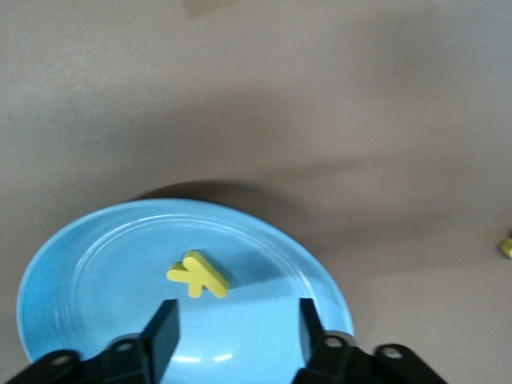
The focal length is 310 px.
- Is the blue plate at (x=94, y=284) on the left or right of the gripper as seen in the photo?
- left
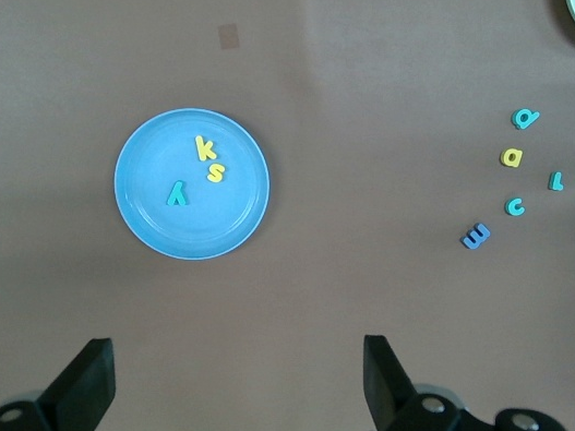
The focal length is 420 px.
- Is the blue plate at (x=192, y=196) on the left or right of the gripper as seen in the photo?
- left
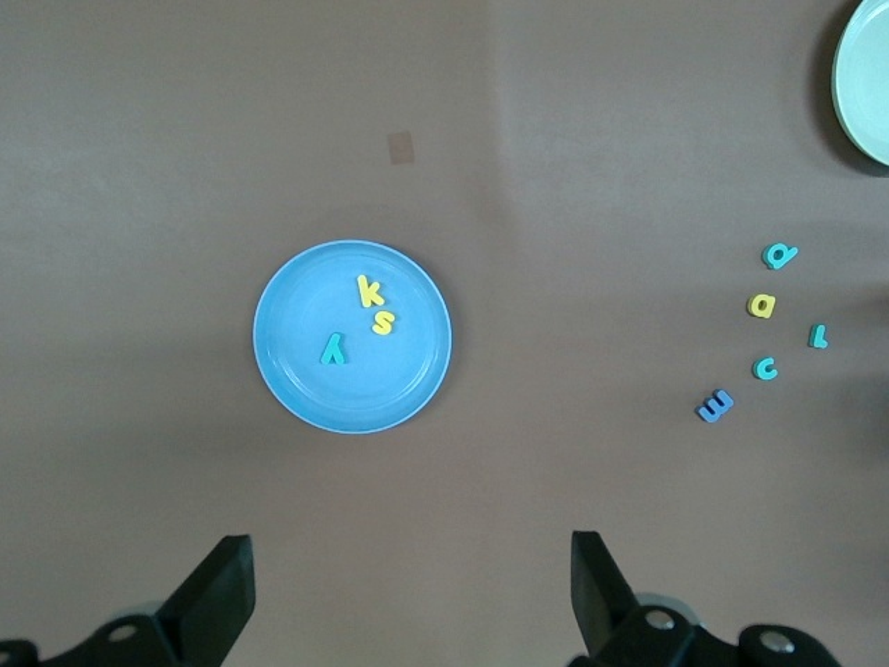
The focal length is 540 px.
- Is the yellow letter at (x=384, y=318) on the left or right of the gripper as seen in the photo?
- left
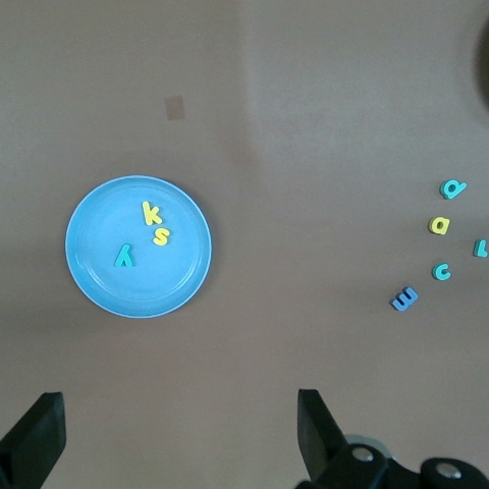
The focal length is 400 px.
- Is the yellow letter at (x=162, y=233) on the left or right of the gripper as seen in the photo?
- left
